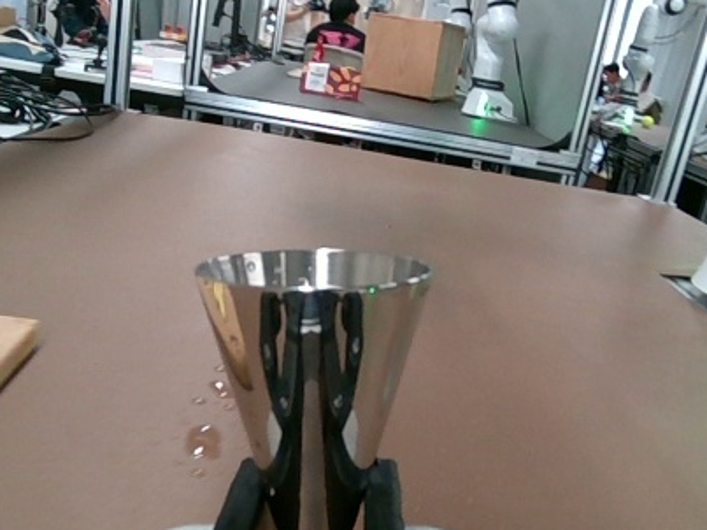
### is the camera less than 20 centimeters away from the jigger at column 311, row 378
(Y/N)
Y.

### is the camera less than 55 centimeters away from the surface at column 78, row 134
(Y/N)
N.

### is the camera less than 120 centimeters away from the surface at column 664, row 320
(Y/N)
Y.

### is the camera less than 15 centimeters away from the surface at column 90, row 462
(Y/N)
N.

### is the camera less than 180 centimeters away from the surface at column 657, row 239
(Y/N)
Y.

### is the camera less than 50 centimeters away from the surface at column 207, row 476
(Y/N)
Y.

